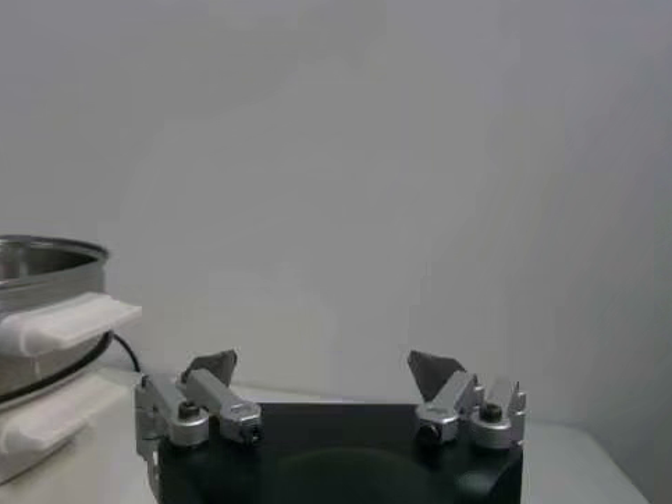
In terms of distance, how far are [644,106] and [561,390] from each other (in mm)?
358

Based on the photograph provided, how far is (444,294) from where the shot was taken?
606mm

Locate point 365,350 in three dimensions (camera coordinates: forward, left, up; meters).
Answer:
(0.627, -0.038, -0.134)

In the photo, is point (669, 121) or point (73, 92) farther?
point (73, 92)

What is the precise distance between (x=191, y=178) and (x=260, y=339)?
247mm

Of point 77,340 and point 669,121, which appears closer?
point 77,340

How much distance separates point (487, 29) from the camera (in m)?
0.56

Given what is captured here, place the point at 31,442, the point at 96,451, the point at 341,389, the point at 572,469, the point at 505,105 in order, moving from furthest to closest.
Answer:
the point at 341,389, the point at 505,105, the point at 572,469, the point at 96,451, the point at 31,442

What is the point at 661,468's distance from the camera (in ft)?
1.99

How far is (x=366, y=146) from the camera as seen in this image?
0.59m

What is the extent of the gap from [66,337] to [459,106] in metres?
0.50

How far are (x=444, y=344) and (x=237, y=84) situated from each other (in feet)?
1.46

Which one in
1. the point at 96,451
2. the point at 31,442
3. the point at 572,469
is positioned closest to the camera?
the point at 31,442

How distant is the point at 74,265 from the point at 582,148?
0.58 metres

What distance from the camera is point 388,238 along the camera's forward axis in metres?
0.60

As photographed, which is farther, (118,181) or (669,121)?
(118,181)

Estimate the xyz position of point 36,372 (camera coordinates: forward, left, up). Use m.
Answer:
(0.275, 0.191, -0.077)

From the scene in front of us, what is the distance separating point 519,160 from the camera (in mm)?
575

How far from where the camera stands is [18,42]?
64.1 cm

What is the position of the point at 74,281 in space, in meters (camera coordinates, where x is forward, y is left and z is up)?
(0.303, 0.182, -0.021)

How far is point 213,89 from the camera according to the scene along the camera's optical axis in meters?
0.61

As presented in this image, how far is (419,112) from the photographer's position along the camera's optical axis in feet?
1.91

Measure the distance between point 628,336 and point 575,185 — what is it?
199mm
